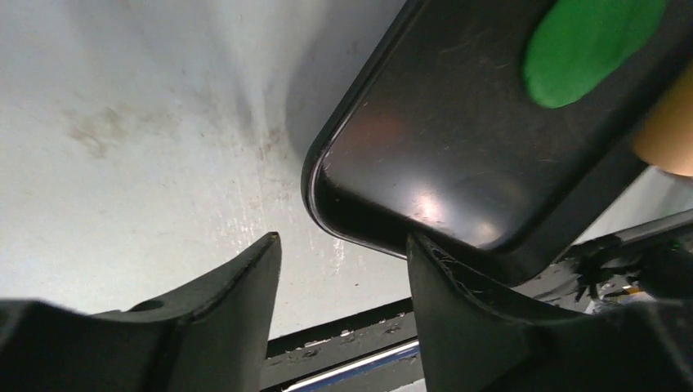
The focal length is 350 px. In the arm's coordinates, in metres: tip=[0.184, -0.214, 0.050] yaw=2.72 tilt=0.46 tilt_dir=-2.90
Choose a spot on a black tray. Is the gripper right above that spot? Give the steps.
Black tray: at (444, 159)
Where the gripper would land: (322, 202)
Offset right in the image ≈ 0.082 m
Offset up in the image ≈ -0.003 m
Image right, in the arm's axes = (cos(yaw), sin(yaw)) = (cos(2.72), sin(2.72)) = (-0.912, 0.409)
Image up, in the arm's axes = (-sin(yaw), cos(yaw)) = (-0.409, -0.912)
Move = offset right * image right + offset up * image up = 0.082 * (-0.912, 0.409) + (-0.003) * (-0.409, -0.912) = (-0.074, 0.036) m
Goal = tip + move = (0.184, -0.214) + (-0.074, 0.036) = (0.110, -0.178) m
Distance to move = sqrt((-0.074)^2 + 0.036^2) = 0.082 m
Lined up (within 0.02 m)? 0.082 >= 0.02, so no
